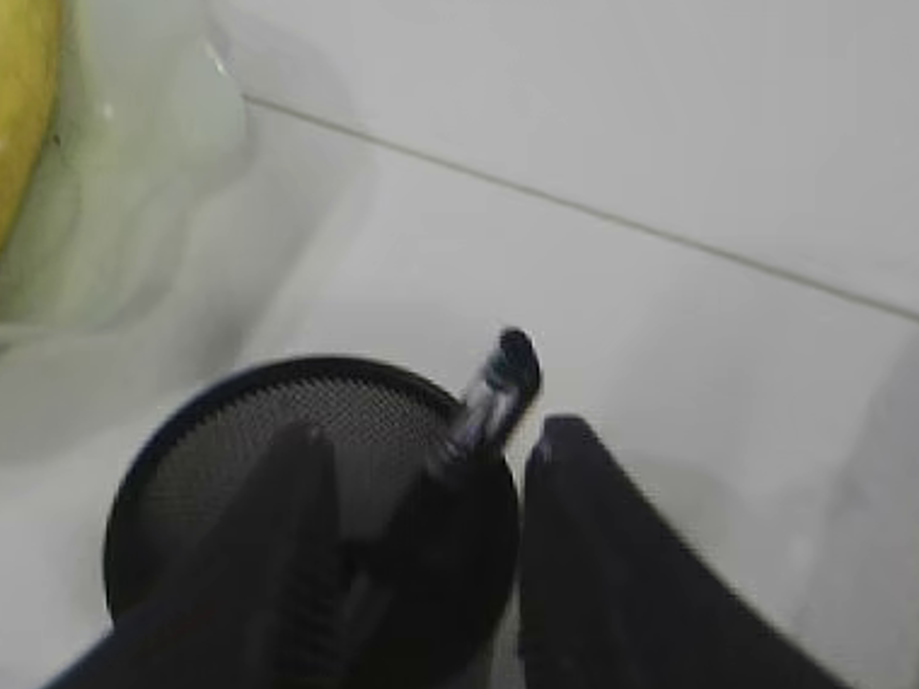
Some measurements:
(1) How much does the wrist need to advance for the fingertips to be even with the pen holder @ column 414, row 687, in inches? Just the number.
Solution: 2.5
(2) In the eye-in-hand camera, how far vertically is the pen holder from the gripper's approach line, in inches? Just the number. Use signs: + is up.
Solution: -3.9
